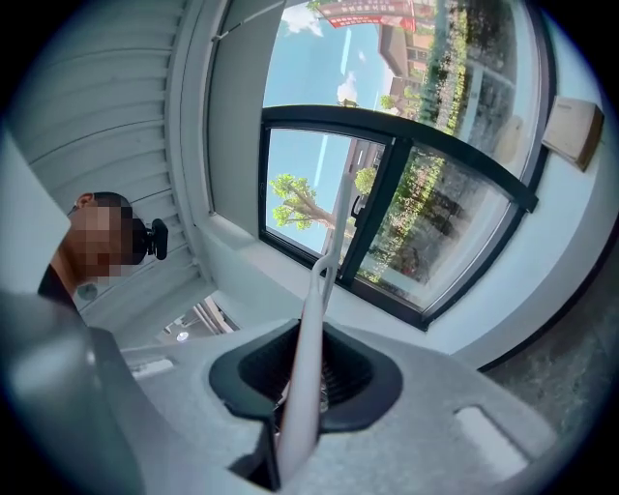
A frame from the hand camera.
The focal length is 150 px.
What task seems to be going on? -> A gripper seems to be holding a long, pale rod-like object near a window, but the exact task isn't clear.
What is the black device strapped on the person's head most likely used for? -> Probably recording video or giving light
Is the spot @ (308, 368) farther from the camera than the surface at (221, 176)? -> no
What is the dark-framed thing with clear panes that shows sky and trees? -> A window
